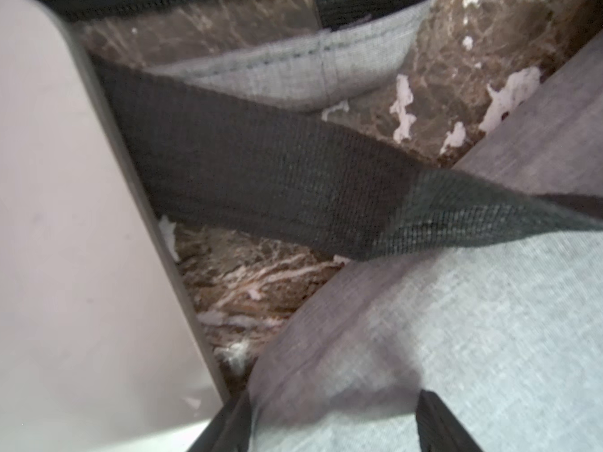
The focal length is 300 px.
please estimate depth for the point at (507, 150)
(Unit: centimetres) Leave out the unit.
8.4
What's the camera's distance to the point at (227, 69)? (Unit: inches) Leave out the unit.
3.2
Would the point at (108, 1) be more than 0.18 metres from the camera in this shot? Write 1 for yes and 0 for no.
0
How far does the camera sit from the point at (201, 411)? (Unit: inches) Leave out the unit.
3.9
